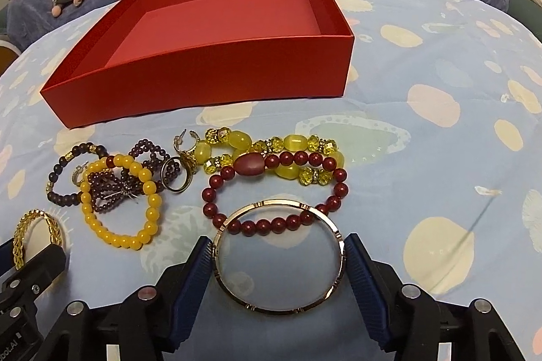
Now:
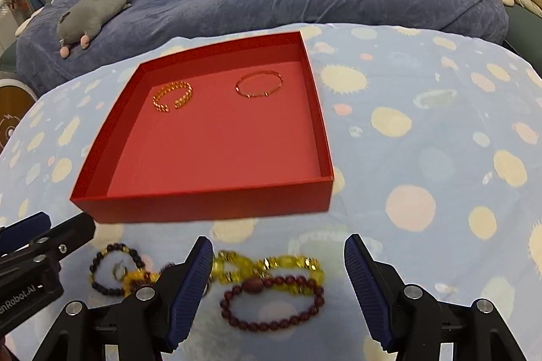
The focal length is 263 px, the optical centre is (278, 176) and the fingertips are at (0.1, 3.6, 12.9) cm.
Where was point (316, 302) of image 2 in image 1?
[337, 190]
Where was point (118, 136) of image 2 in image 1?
[104, 47]
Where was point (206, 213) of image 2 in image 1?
[193, 98]
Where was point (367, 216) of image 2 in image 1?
[387, 105]
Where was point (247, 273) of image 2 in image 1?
[242, 151]
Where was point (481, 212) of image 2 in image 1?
[505, 125]
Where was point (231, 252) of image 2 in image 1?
[222, 130]
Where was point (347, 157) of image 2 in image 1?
[358, 55]
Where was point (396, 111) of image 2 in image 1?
[406, 30]
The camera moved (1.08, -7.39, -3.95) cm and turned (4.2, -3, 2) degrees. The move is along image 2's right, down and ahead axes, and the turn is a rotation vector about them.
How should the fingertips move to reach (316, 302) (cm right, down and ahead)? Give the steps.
Same point in image 1: (337, 190)
Lens distortion: too large to triangulate
Estimated depth ≈ 17.1 cm
Right of the camera ≈ 2.7 cm
Down from the camera ≈ 9.0 cm
Offset = (right, down, depth) - fingertips = (2.7, 9.0, 17.1) - (0.1, 3.6, 12.9) = (2.6, 5.4, 4.2) cm
Would the fingertips close on that exact spot? no
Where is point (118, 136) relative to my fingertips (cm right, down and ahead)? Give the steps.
Same point in image 1: (104, 47)
Lens distortion: too large to triangulate
Estimated depth ≈ 27.9 cm
Right of the camera ≈ -19.9 cm
Down from the camera ≈ -4.9 cm
Offset = (right, down, depth) - fingertips = (-19.9, -4.9, 27.9) - (0.1, 3.6, 12.9) = (-20.0, -8.5, 15.0) cm
Would the fingertips close on that exact spot? no
